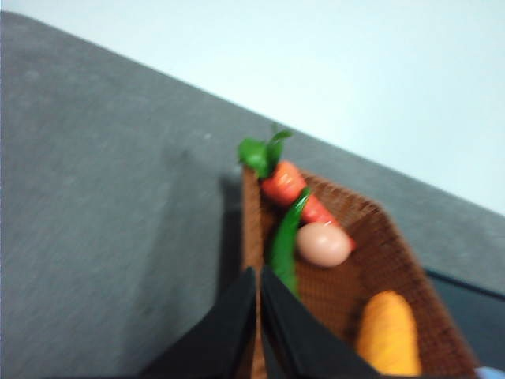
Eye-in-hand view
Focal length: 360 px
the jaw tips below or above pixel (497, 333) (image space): Above.
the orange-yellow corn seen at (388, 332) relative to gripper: Right: 10.1 centimeters, down: 13.2 centimeters, forward: 12.0 centimeters.
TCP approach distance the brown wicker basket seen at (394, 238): 26.3 centimeters.
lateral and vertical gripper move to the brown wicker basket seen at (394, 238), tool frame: Right: 15.6 centimeters, down: 12.6 centimeters.
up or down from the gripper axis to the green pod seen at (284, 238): Down.
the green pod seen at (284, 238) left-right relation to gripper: Right.
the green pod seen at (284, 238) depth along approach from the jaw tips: 20.9 centimeters.
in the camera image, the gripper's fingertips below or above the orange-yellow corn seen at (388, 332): Above.
